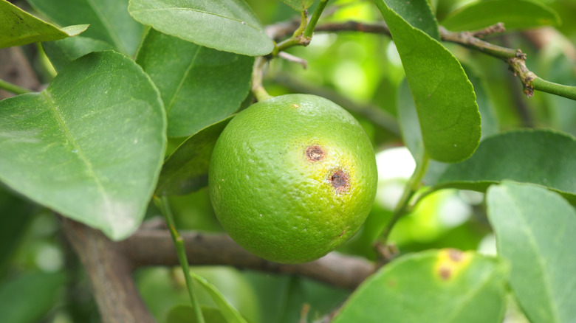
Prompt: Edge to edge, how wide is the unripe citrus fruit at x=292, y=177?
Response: Approx. 0.046 metres.

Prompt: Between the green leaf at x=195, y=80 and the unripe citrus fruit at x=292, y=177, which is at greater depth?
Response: The green leaf.

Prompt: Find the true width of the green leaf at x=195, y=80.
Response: Approx. 0.035 metres.

